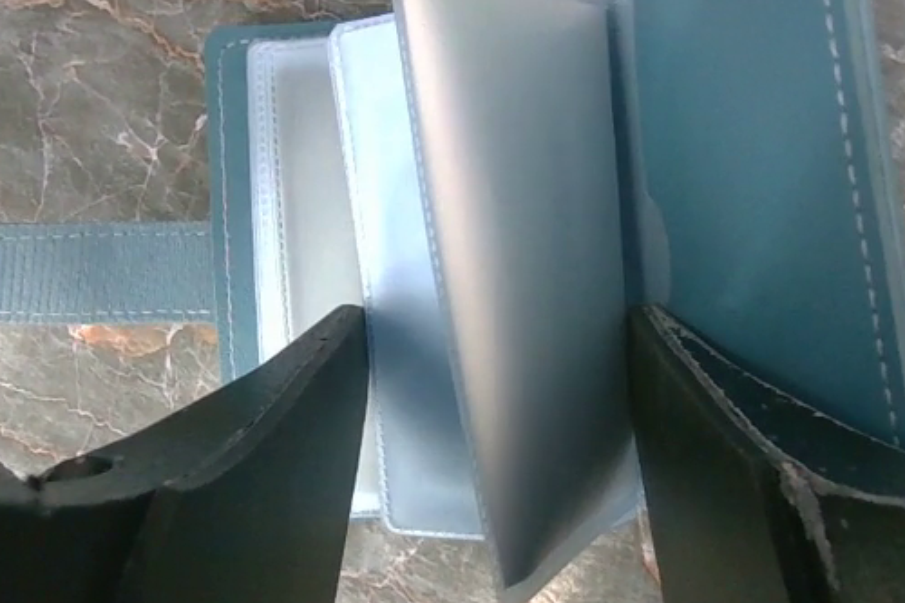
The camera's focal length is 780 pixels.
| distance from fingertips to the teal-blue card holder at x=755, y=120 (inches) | 2.5 |
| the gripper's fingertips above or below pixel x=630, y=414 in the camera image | above |
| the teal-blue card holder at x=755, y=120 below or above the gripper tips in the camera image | above |
